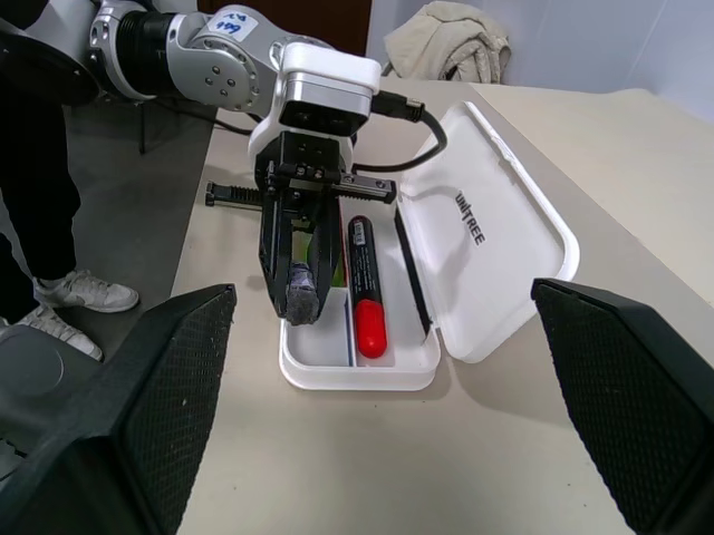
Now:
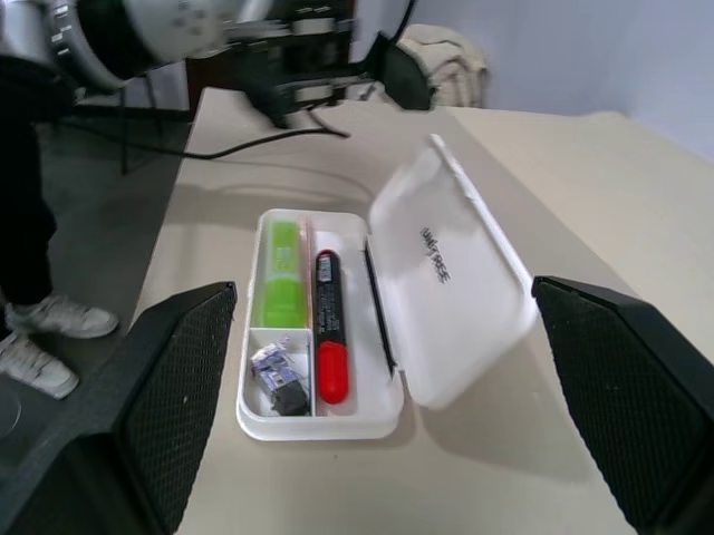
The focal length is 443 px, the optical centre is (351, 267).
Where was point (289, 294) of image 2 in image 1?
hidden
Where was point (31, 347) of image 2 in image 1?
[57, 320]
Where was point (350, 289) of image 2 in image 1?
[384, 252]
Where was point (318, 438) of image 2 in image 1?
[358, 388]
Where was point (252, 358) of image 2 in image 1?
hidden
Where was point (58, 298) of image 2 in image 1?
[81, 273]
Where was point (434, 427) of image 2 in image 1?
[468, 382]
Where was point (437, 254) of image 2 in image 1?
[471, 218]
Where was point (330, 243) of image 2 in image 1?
[363, 210]
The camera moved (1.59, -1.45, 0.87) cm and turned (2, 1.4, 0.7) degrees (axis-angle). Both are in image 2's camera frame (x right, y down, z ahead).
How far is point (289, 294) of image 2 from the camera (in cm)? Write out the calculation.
Match in image 1: hidden, so can't triangulate
Depth ~ 28.4 cm
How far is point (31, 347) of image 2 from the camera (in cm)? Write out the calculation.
Match in image 1: (57, 320)
Lens distortion: small
Corrected for the turn = (57, 320) rotated by (-2, -1.4, -0.7) degrees = (40, 341)
Parallax in x = 40 - 31 = 9 px, too small to triangulate
Depth ~ 93.9 cm
